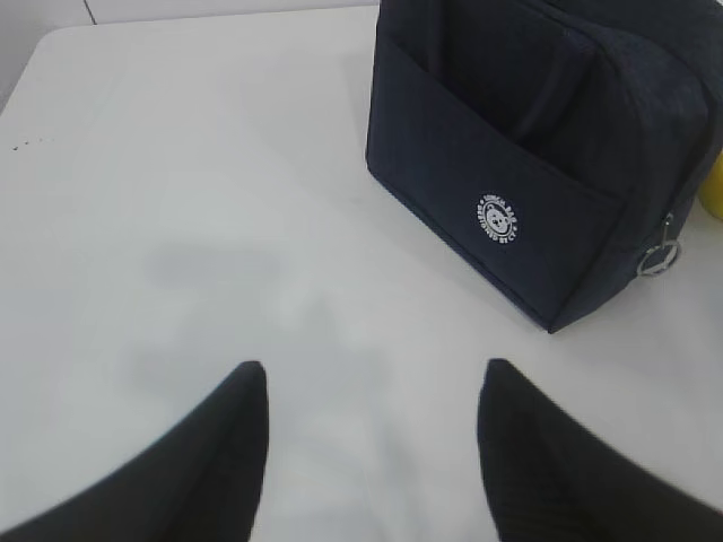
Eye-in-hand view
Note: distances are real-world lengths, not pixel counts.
* **distance between the spot at pixel <321, 25> and the spot at pixel <491, 195>:** 0.37 metres
* **sensor-to-spot at pixel <522, 218> distance:** 0.34 metres
* **camera-to-spot at pixel <330, 23> distance:** 0.63 metres
* **the spot at pixel <114, 333> distance from the spot at pixel <330, 23>:** 0.42 metres
* **distance from camera to the spot at pixel <491, 195>:** 0.36 metres
